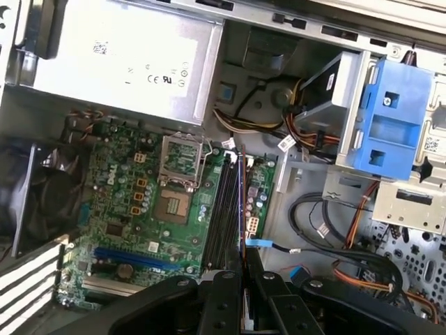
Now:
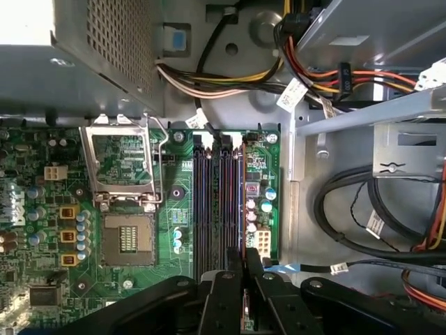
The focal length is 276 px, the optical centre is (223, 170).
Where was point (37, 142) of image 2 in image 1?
[131, 137]
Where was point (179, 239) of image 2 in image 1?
[204, 212]
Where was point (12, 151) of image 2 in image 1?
[116, 139]
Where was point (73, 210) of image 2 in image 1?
[145, 182]
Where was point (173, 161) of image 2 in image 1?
[210, 165]
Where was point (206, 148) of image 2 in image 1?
[231, 162]
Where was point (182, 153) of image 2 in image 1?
[216, 162]
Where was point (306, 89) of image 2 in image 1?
[295, 142]
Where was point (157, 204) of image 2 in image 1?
[195, 189]
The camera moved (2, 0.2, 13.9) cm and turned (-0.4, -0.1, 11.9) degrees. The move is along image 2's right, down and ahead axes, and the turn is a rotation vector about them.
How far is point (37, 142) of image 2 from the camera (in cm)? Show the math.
Same point in image 1: (131, 137)
Lens distortion: small
Without the rotation = (131, 137) rotated by (0.4, 0.1, -11.9) degrees = (126, 155)
Parallax in x = 126 - 37 = 89 px
Pixels from centre = 126 - 223 = -97 px
Depth = (focal length * move right - pixels from centre * move ahead) / parallax = (276 * 2 - (-97) * 13.9) / 89 = (552 - (-1348.3)) / 89 = 1900.3 / 89 = 21.4 cm
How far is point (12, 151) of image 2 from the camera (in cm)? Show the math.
Same point in image 1: (116, 139)
Lens distortion: small
Without the rotation = (116, 139) rotated by (0.4, 0.1, -11.9) degrees = (112, 160)
Parallax in x = 112 - 12 = 100 px
Pixels from centre = 112 - 223 = -111 px
Depth = (focal length * move right - pixels from centre * move ahead) / parallax = (276 * 2 - (-111) * 13.9) / 100 = (552 - (-1542.9)) / 100 = 2094.9 / 100 = 20.9 cm
